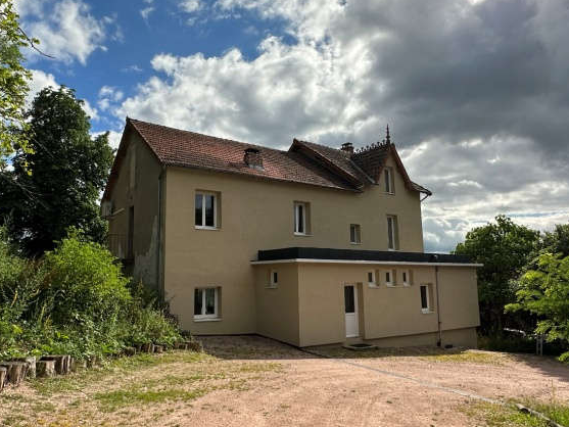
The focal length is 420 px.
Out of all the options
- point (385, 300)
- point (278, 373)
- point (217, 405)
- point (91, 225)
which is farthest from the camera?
point (91, 225)

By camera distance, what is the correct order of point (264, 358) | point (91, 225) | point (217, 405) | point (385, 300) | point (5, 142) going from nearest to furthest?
1. point (217, 405)
2. point (5, 142)
3. point (264, 358)
4. point (385, 300)
5. point (91, 225)

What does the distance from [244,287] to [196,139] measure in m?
7.07

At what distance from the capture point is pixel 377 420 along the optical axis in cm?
698

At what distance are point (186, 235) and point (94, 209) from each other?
11262mm

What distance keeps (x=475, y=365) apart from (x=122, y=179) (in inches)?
655

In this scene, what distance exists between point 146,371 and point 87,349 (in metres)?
1.54

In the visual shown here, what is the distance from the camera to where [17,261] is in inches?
459

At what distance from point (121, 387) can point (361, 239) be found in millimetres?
16087

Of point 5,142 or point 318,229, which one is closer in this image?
point 5,142

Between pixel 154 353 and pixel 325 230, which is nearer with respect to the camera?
pixel 154 353

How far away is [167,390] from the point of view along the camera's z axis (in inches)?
308

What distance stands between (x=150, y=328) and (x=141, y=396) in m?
5.07

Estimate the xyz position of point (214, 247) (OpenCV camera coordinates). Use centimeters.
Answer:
(-295, 139, 1670)

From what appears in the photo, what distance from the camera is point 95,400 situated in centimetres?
683

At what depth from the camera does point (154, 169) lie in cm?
1690

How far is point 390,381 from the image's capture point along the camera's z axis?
33.8 feet

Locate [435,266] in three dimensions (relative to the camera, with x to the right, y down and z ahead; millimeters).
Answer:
(6756, 2476, 20660)

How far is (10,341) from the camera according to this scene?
8176 millimetres

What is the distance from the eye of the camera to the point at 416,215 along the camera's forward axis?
991 inches

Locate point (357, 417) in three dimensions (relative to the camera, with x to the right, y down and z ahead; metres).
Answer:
(1.11, 3.34, 7.06)

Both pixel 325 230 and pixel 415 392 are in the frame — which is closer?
pixel 415 392

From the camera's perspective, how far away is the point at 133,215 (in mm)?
18568
